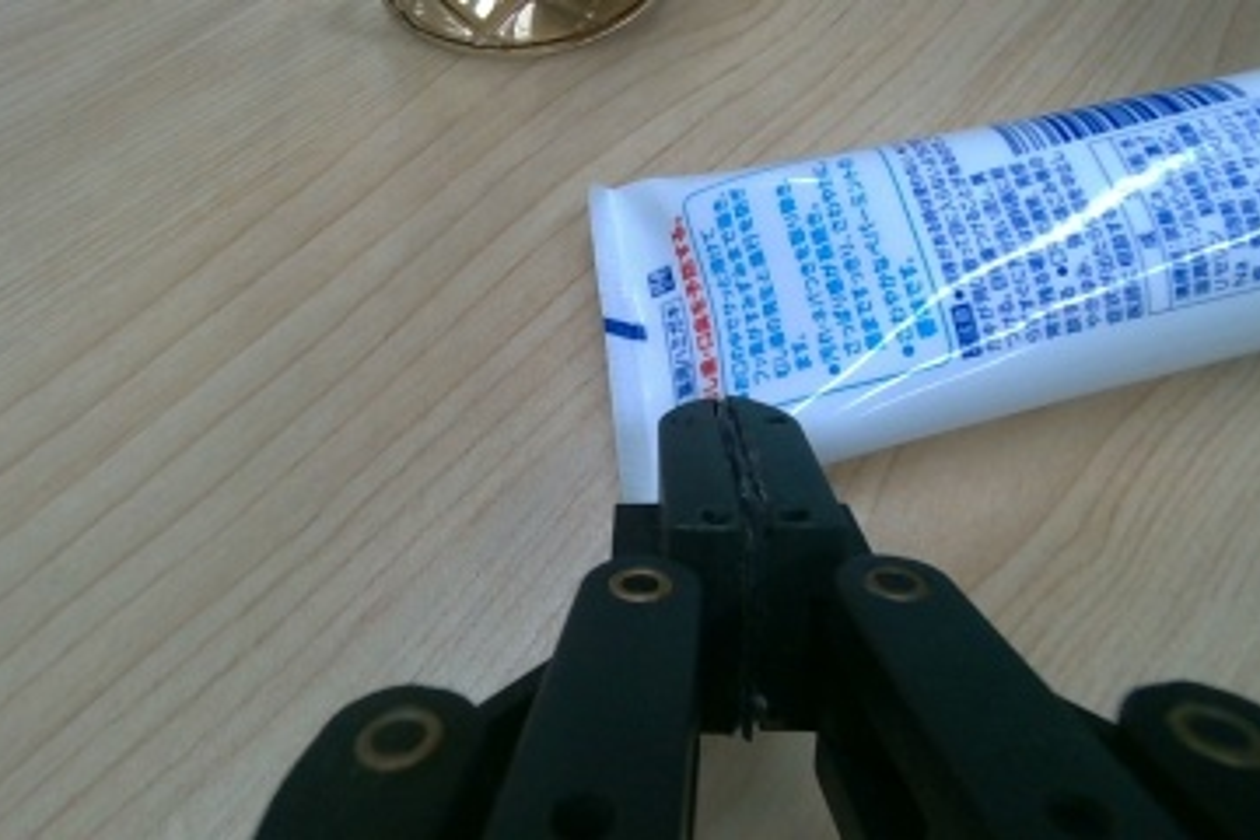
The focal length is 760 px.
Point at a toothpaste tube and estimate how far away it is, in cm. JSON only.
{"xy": [915, 288], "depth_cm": 10.7}
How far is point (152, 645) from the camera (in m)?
0.114
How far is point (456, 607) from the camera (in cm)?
11.4
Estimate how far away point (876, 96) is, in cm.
15.2
